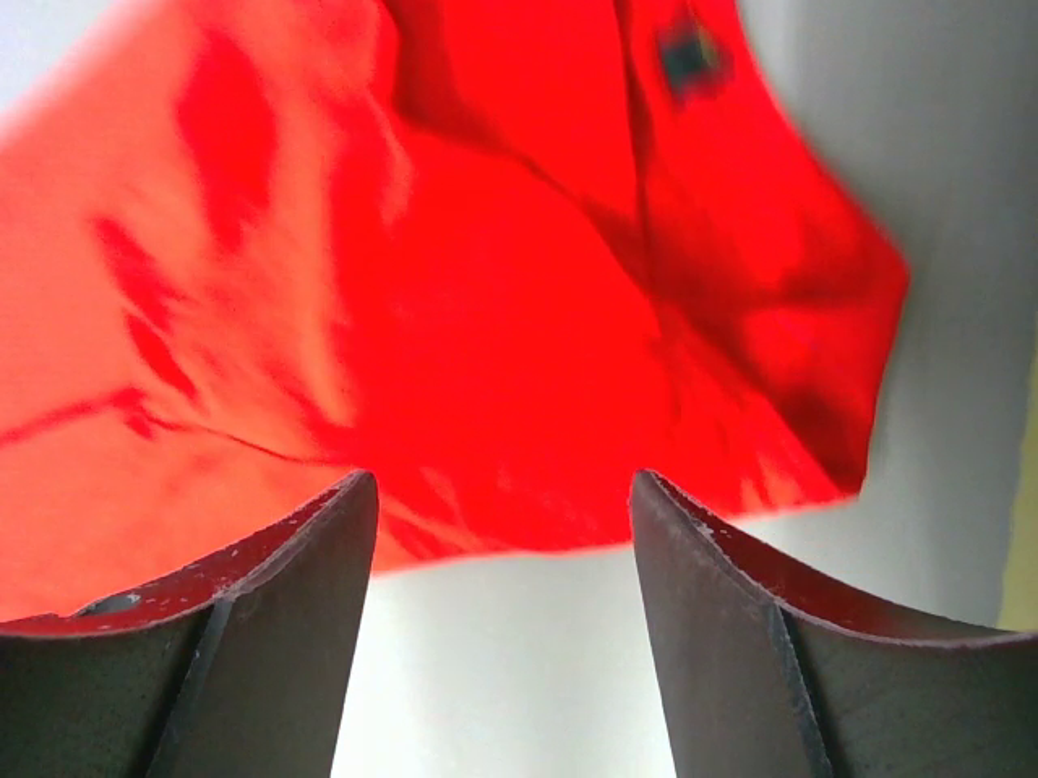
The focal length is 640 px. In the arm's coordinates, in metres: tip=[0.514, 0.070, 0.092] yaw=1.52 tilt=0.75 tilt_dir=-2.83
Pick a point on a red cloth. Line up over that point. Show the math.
Red cloth: at (424, 292)
Where the gripper would land: (565, 423)
Error right in the picture: about -0.048 m
Error up in the picture: about 0.042 m
Picture right, in the arm's axes = (cos(yaw), sin(yaw)) = (cos(1.52), sin(1.52)) = (0.051, 0.999)
Picture up, in the arm's axes = (-sin(yaw), cos(yaw)) = (-0.999, 0.051)
Move = error right * picture right + error up * picture up = -0.048 * (0.051, 0.999) + 0.042 * (-0.999, 0.051) = (-0.044, -0.046) m
Goal = tip + move = (0.514, 0.070) + (-0.044, -0.046) = (0.470, 0.024) m
Distance to move = sqrt((-0.044)^2 + (-0.046)^2) = 0.064 m
Lined up before the move (within 0.02 m)? 0.064 >= 0.02, so no
